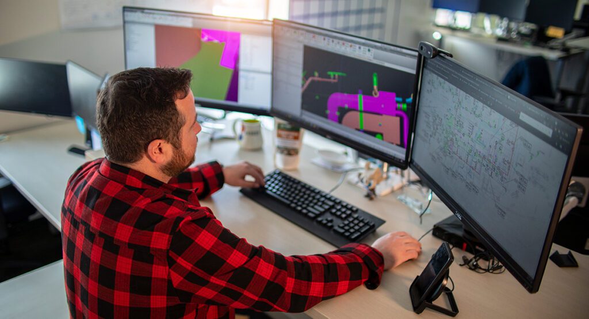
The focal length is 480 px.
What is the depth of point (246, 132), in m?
1.964
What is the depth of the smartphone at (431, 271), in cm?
109.2
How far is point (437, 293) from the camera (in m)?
1.083
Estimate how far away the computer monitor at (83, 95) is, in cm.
197.8
